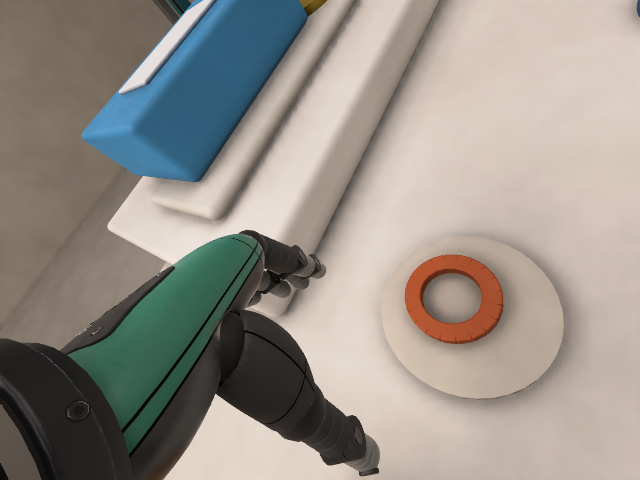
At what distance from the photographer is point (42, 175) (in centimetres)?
335.7

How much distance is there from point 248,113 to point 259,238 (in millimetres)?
475

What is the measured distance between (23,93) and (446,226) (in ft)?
15.247

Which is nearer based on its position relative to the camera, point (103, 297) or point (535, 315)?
point (535, 315)

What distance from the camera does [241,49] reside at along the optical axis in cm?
50.8

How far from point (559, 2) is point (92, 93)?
184.50 inches

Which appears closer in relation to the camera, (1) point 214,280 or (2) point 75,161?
(1) point 214,280

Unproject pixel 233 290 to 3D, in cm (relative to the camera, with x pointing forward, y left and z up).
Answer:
(10.2, 3.1, -1.8)

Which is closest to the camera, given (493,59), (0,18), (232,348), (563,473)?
(232,348)

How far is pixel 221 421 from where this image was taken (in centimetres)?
38.8

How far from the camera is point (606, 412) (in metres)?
0.223

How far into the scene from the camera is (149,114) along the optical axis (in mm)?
420

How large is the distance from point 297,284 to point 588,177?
0.332m

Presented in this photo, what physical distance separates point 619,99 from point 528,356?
320 mm

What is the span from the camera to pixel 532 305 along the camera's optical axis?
0.261 meters

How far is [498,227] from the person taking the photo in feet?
1.079

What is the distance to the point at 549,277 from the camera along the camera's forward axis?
28.2cm

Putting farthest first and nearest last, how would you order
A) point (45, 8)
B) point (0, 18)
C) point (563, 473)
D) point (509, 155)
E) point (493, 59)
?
point (45, 8), point (0, 18), point (493, 59), point (509, 155), point (563, 473)

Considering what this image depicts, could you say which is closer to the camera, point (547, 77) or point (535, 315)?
point (535, 315)

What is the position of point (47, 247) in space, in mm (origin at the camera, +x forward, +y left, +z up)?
(3506, 3323, -91)

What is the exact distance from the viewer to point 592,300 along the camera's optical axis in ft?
0.847

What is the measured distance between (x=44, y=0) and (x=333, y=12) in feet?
14.741

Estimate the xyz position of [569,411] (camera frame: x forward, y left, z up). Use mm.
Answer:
(233, -202, -139)
